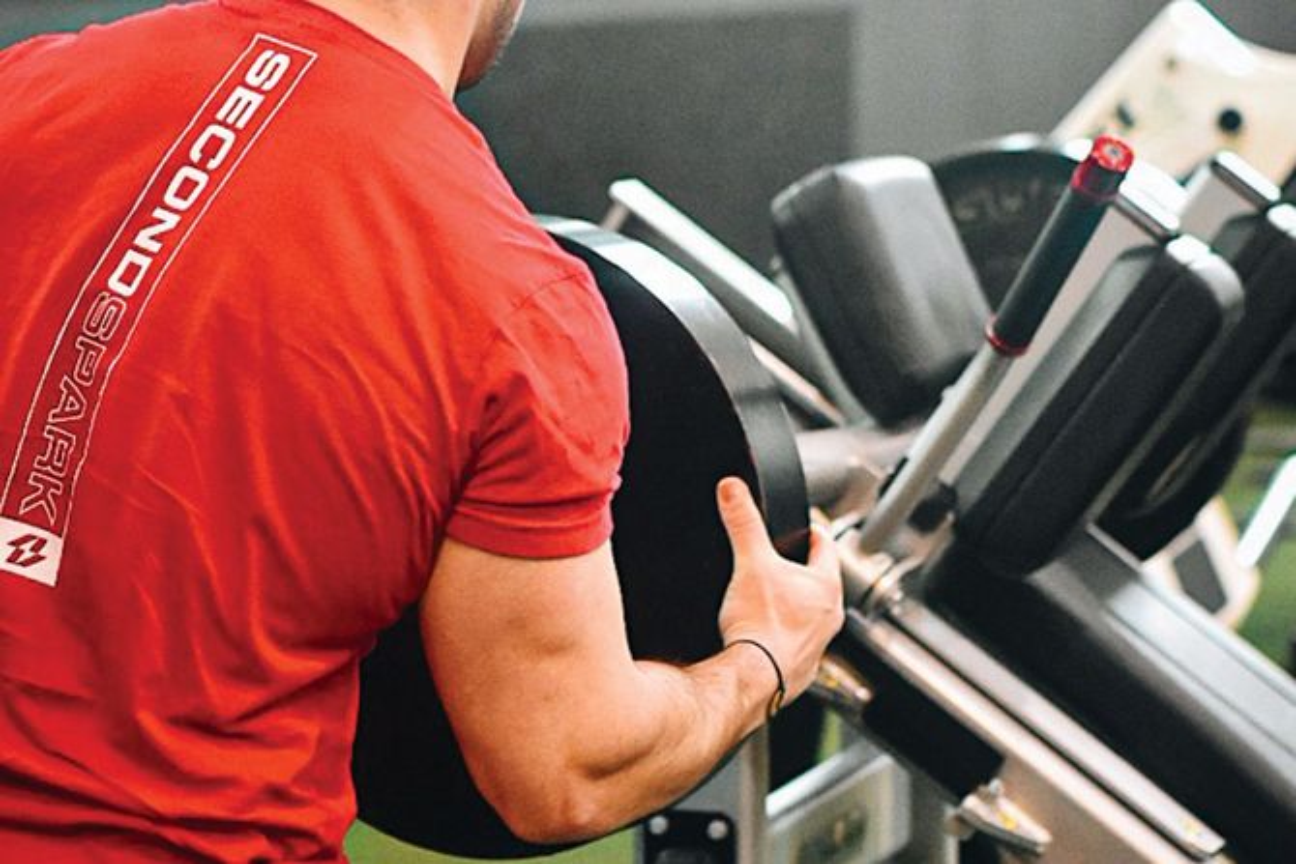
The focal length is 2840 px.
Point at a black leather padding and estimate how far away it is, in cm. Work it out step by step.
Position in the image: (1095, 401)
Edges: (983, 559), (1207, 250)
Size in the image = √((1207 − 983)² + (559 − 250)²) = 382 px
Physical size ≈ 34.2 cm
Depth = focal length × physical size ÷ size in the image = 2840 × 34.2 ÷ 382 = 254.3 cm
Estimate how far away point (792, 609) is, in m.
2.263
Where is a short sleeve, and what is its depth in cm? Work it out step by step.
Position in the image: (548, 430)
Edges: (523, 555), (577, 277)
Size in the image = √((577 − 523)² + (555 − 277)²) = 283 px
Physical size ≈ 19.0 cm
Depth = focal length × physical size ÷ size in the image = 2840 × 19.0 ÷ 283 = 190.7 cm
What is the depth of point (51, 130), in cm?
198.3
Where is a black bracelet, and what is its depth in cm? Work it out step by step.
Position in the image: (776, 673)
Edges: (751, 640), (782, 706)
Size in the image = √((782 − 751)² + (706 − 640)²) = 73 px
Physical size ≈ 5.7 cm
Depth = focal length × physical size ÷ size in the image = 2840 × 5.7 ÷ 73 = 221.8 cm
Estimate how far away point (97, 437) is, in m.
1.903
